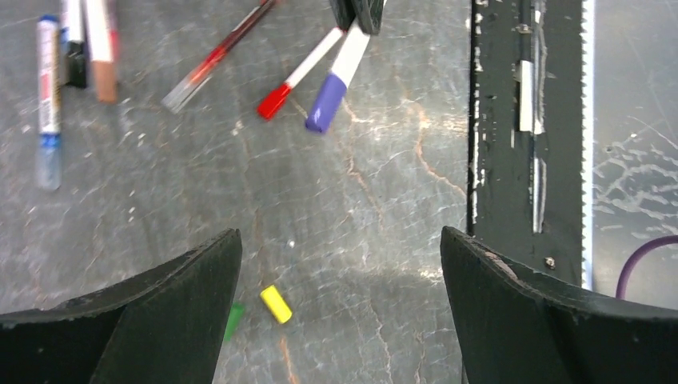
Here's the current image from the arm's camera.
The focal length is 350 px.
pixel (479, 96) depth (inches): 12.9
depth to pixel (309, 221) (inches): 11.8
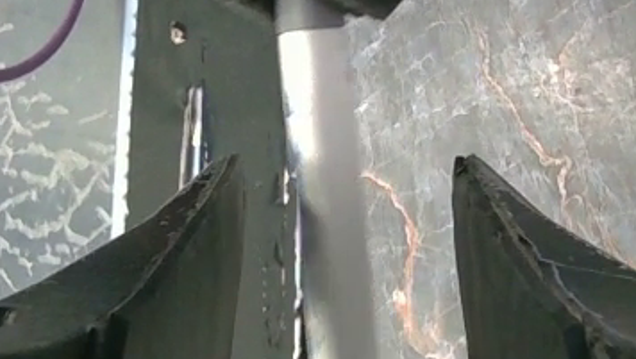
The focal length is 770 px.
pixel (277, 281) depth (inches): 13.5
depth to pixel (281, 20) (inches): 5.3
